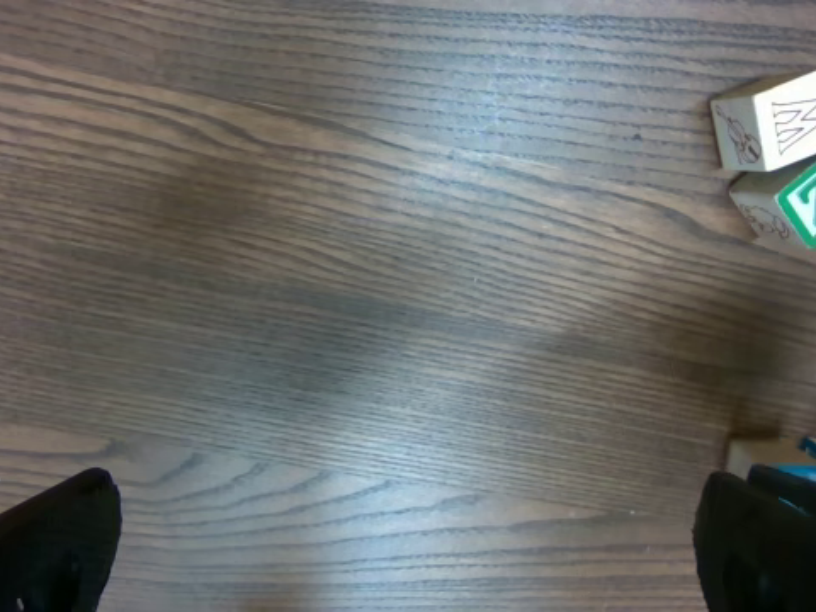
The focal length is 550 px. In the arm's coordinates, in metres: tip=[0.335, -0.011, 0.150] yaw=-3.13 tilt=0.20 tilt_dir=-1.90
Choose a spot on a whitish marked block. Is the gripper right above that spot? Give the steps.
Whitish marked block: at (774, 118)
Spot straight below the gripper: (373, 289)
Gap right in the image ≈ 0.151 m
Gap up in the image ≈ 0.074 m
Image right, in the arm's axes = (cos(yaw), sin(yaw)) = (cos(-3.13), sin(-3.13)) = (-1.000, -0.012)
Image up, in the arm's axes = (-sin(yaw), cos(yaw)) = (0.012, -1.000)
Move = gap right × image right + gap up × image up = 0.151 × (-1.000, -0.012) + 0.074 × (0.012, -1.000) = (-0.150, -0.076) m
Goal = tip + move = (0.335, -0.011) + (-0.150, -0.076) = (0.185, -0.087) m
Distance to move = √((-0.150)² + (-0.076)²) = 0.168 m
Lined up (within 0.02 m)? 0.168 ≥ 0.02, so no
